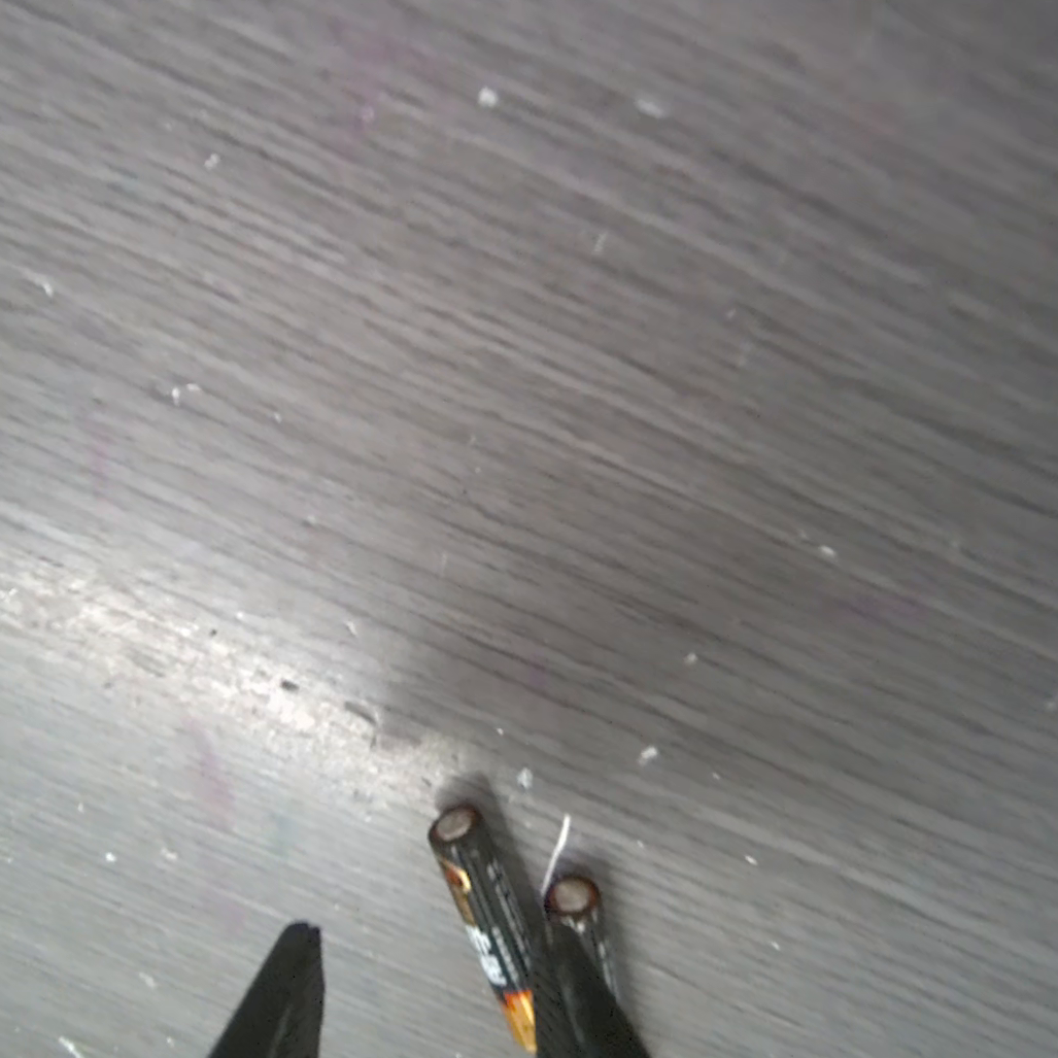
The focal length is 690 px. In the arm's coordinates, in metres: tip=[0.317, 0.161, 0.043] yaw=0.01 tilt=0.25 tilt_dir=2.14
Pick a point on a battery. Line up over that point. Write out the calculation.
Battery: at (458, 835)
Where the gripper would land: (442, 846)
Offset right in the picture ≈ 0.002 m
Offset up in the picture ≈ 0.002 m
Picture right, in the arm's axes = (cos(yaw), sin(yaw)) = (cos(0.01), sin(0.01)) = (1.000, 0.010)
Picture up, in the arm's axes = (-sin(yaw), cos(yaw)) = (-0.010, 1.000)
Move = offset right × picture right + offset up × picture up = 0.002 × (1.000, 0.010) + 0.002 × (-0.010, 1.000) = (0.002, 0.002) m
Goal = tip + move = (0.317, 0.161) + (0.002, 0.002) = (0.319, 0.163) m
Length of the move = √(0.002² + 0.002²) = 0.003 m
Lined up to begin with (within 0.02 m)? 0.003 < 0.02, so yes
